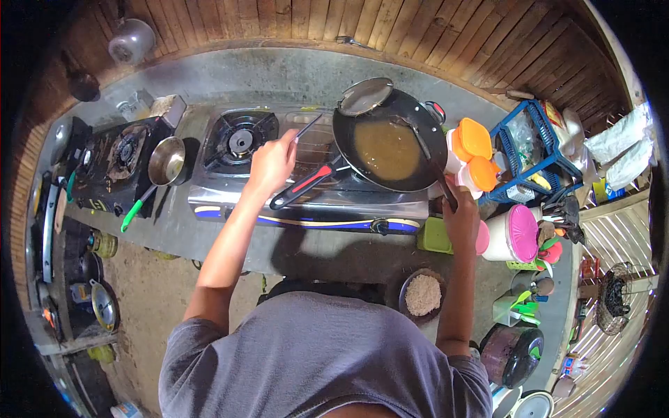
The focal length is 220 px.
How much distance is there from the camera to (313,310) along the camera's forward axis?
0.764 feet

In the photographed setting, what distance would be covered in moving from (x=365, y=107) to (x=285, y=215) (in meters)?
0.360

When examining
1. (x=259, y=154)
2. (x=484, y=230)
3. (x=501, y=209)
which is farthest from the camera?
(x=501, y=209)

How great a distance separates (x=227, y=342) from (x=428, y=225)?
61.4 cm

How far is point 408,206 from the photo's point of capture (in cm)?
59.8

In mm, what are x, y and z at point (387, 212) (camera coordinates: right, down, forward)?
(141, -7, 598)

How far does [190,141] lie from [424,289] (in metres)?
1.017

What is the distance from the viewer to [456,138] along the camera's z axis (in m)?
0.660

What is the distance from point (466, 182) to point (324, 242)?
52.2 cm

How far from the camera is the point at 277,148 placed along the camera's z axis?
34.4 centimetres

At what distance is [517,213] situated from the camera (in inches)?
22.05

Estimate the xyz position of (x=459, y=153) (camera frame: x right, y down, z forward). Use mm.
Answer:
(430, -215, 651)

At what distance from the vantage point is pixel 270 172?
34.3 centimetres

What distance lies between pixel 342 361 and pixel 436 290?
0.573 meters

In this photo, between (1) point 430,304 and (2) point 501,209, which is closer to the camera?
(1) point 430,304

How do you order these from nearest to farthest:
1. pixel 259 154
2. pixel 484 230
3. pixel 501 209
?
pixel 259 154 < pixel 484 230 < pixel 501 209

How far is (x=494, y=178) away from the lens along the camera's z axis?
60.4cm

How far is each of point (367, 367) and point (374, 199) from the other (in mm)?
480

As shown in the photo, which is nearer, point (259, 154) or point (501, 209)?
point (259, 154)

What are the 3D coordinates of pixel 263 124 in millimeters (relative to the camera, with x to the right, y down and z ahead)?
(-222, -268, 571)

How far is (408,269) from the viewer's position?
0.673 metres

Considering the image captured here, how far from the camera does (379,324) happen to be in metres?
0.228
